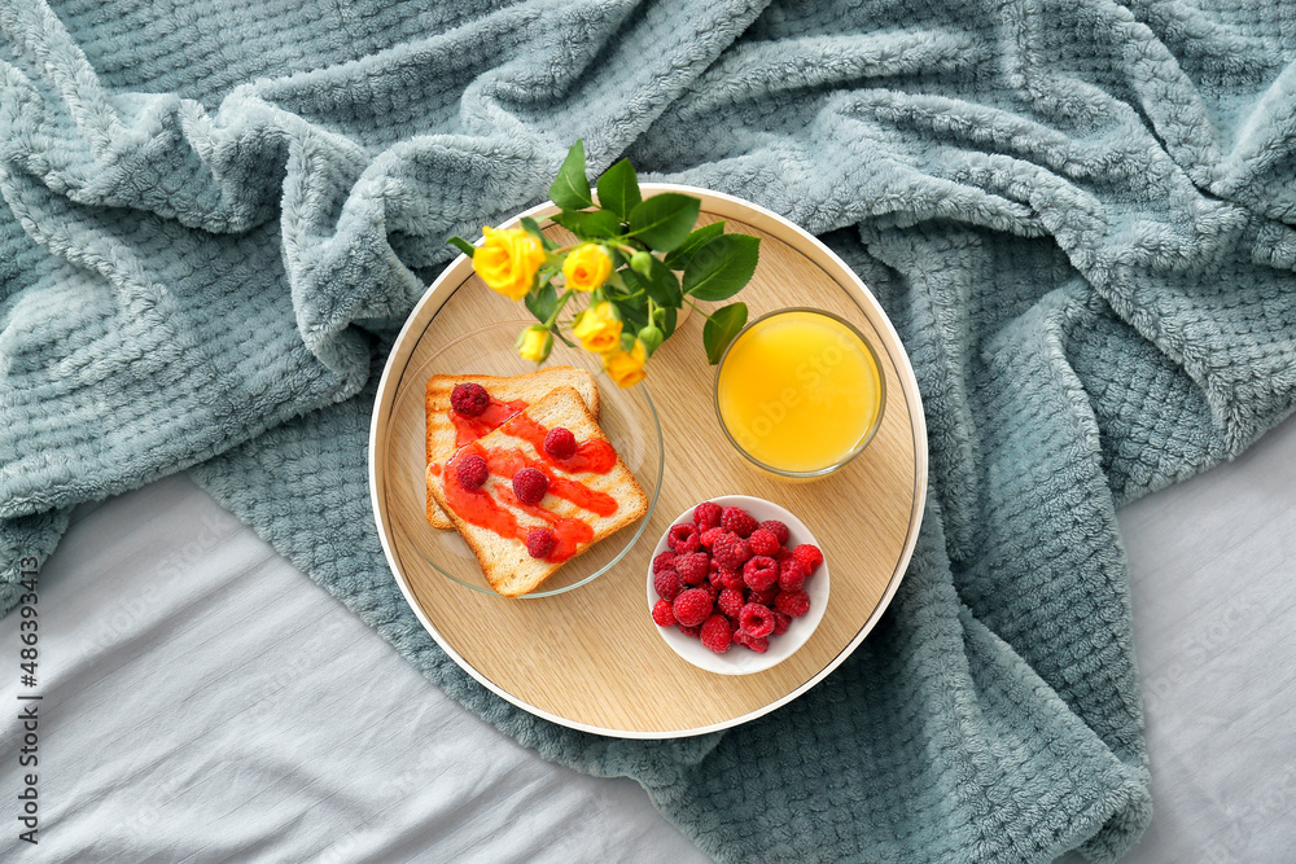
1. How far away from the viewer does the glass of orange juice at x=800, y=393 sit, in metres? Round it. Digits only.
0.72
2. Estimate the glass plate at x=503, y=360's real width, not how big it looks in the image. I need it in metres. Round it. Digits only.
0.17
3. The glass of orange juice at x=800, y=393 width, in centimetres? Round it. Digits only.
10
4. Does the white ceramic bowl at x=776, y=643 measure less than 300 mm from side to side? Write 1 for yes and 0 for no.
1
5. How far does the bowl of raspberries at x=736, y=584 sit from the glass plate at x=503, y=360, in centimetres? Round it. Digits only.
20
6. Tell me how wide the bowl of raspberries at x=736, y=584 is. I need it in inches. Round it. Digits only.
4
